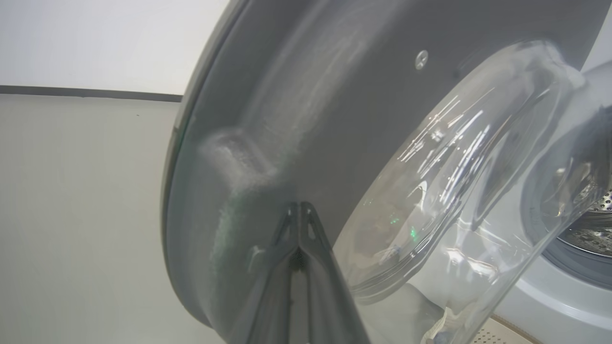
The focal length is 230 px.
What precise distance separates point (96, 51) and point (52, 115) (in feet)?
1.227

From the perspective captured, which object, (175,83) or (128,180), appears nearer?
(128,180)

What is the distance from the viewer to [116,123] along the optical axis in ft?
3.590

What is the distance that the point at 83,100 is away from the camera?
121.3cm

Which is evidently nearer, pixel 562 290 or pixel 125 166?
pixel 562 290

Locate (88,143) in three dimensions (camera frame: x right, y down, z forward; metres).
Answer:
(-0.921, -0.173, 0.954)

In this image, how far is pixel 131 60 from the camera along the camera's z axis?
1.106m

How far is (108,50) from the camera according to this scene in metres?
1.056

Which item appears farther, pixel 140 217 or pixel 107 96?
pixel 107 96

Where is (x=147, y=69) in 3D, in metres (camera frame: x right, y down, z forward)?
(-0.803, -0.573, 1.145)

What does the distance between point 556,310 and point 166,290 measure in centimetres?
84.7

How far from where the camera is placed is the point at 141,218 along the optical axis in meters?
0.729

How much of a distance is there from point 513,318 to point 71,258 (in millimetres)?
1048

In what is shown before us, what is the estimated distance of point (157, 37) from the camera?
104.9cm

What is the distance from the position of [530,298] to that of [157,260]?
87.7 cm

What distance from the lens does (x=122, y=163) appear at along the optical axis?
2.942 ft

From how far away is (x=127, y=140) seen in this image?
1.007 meters

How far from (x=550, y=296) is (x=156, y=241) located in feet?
3.087

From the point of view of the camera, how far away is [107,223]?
69.1cm

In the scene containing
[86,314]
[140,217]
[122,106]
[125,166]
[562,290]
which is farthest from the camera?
[122,106]

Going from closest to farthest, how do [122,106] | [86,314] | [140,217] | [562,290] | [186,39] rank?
[562,290], [86,314], [140,217], [186,39], [122,106]

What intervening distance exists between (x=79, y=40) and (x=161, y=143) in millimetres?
622

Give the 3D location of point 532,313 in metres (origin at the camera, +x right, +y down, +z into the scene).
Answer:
(0.460, 0.265, 0.462)
